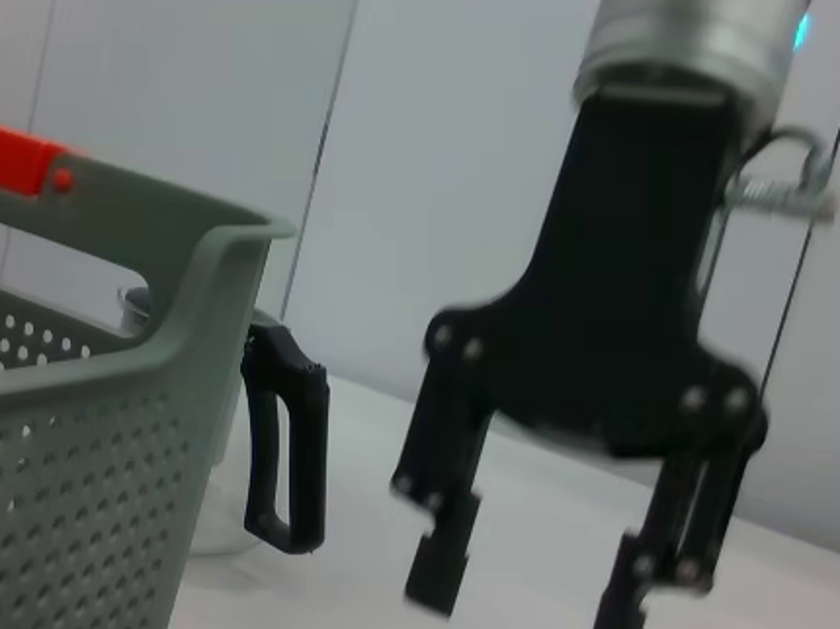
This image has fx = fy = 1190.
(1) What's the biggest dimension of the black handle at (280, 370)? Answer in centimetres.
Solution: 10.7 centimetres
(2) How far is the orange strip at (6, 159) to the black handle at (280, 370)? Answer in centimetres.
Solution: 16.5 centimetres
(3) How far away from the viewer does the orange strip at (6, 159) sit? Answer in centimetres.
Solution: 48.8 centimetres
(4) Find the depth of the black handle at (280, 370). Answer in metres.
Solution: 0.567 metres
